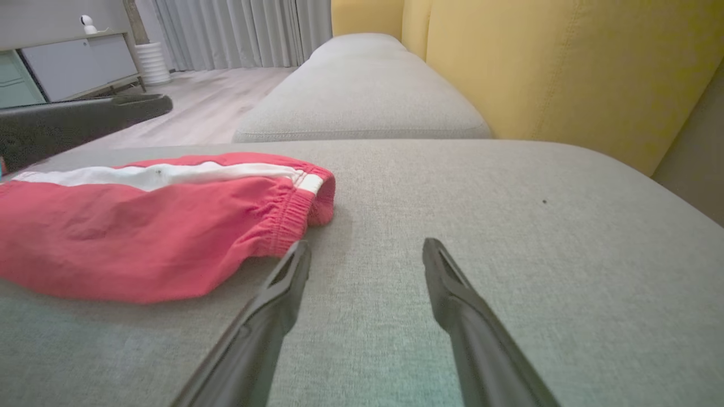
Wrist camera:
**Question:** Compared with the yellow backrest at (565, 73), is the garment at (153, 221) farther from the camera? (yes/no)
**Answer:** no

**Question:** Tell which is farther away: the surface at (162, 54) or the surface at (642, 163). Answer in a sentence.
**Answer:** I think the surface at (162, 54).

**Question:** distance from the garment at (153, 221) to the yellow backrest at (565, 73)? Answer in a sentence.
**Answer:** The distance is about 59.4 centimeters.

**Question:** Which is at a greater distance from the camera, the surface at (350, 29) or the surface at (142, 350)? Answer in a sentence.
**Answer:** The surface at (350, 29) sits farther back.

**Question:** Taking depth into account, what's the distance between the surface at (487, 338) and the surface at (642, 163)? Tell me briefly.
**Answer:** Roughly 69.9 centimeters in a straight line.

